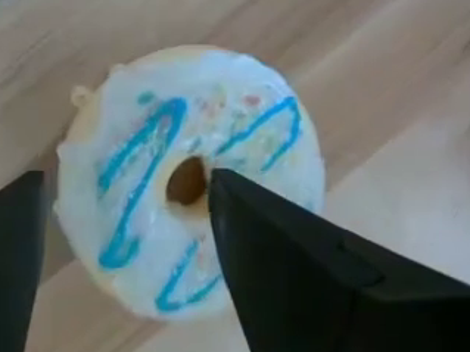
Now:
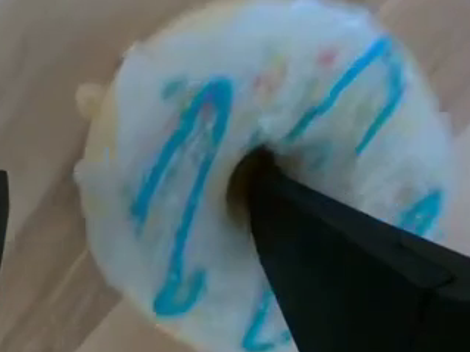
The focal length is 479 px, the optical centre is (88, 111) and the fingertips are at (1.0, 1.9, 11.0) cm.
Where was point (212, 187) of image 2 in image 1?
[160, 175]
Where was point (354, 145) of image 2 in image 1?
[261, 166]
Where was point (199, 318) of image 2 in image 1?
[129, 274]
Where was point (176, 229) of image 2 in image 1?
[127, 199]
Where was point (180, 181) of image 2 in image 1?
[137, 166]
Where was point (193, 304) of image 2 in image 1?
[128, 261]
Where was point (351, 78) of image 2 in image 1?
[266, 119]
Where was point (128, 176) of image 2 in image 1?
[101, 154]
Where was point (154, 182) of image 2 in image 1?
[119, 162]
